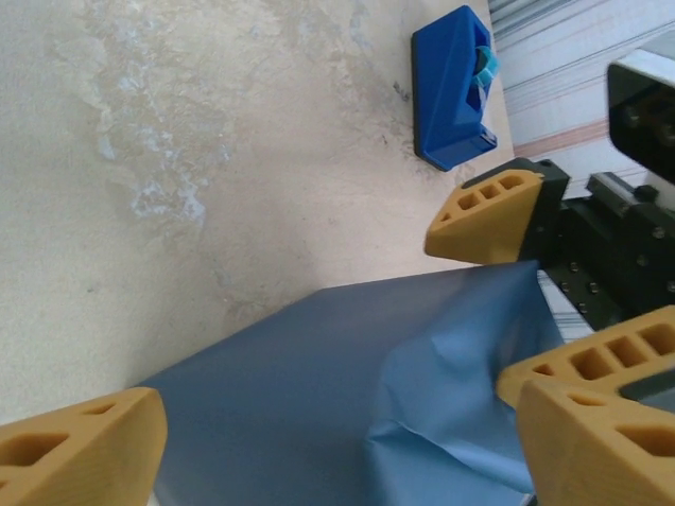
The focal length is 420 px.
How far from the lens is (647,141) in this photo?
159mm

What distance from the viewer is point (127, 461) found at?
0.263 feet

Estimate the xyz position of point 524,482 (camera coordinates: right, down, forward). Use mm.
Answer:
(61, 75, 134)

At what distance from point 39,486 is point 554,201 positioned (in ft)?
0.738

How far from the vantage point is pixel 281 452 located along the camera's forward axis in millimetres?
121

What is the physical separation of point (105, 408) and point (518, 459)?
12.6 centimetres

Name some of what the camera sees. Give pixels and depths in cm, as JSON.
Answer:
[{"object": "small blue tape dispenser", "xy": [454, 84], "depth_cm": 41.3}, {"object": "paper", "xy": [348, 390], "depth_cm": 11.8}]

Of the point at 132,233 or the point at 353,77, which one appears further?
the point at 353,77

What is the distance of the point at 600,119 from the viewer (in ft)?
2.142

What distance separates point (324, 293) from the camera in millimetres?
280

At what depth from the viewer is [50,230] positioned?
0.183 metres

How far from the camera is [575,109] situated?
675mm

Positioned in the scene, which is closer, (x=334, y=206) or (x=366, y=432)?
(x=366, y=432)

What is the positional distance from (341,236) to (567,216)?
16.2 cm

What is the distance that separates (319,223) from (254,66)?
12.0 cm

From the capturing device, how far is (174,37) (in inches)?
9.54

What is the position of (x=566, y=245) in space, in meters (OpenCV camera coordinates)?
(0.122, -0.004, 0.220)

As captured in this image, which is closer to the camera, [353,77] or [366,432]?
[366,432]
